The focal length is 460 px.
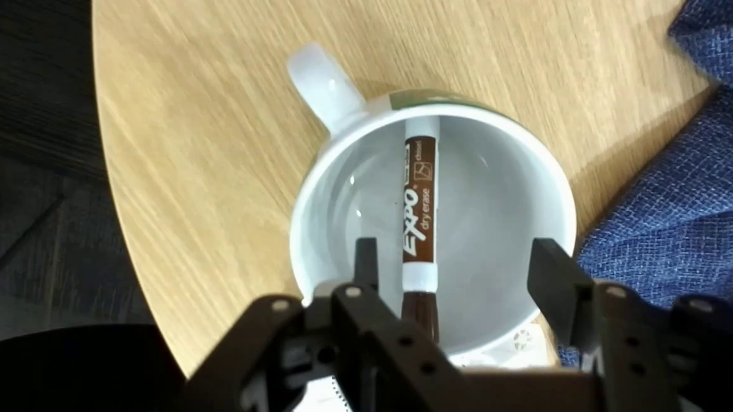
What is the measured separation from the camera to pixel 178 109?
24.9 cm

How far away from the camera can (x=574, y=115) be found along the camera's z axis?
0.26 meters

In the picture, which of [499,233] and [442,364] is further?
[499,233]

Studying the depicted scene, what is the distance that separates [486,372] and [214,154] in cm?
20.6

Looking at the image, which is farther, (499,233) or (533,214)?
(499,233)

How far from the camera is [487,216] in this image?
0.26m

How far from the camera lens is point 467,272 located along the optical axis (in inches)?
9.80

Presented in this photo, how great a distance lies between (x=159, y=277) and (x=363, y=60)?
179 mm

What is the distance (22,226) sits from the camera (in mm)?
1044

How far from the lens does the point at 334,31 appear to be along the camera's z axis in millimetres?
238

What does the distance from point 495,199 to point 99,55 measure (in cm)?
21.9

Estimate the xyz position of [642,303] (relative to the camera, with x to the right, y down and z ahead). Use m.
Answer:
(0.072, 0.025, 0.119)

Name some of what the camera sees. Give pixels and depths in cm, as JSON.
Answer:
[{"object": "white mug", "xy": [557, 193], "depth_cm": 19.1}, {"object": "marker", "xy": [420, 200], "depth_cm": 19.2}]

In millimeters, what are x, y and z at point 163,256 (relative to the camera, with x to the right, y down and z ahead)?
(-122, 31, 279)

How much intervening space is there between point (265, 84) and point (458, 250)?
141mm

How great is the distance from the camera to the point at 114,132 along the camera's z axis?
0.826ft

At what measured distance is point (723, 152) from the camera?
0.833 ft

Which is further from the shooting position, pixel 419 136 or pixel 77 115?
pixel 77 115
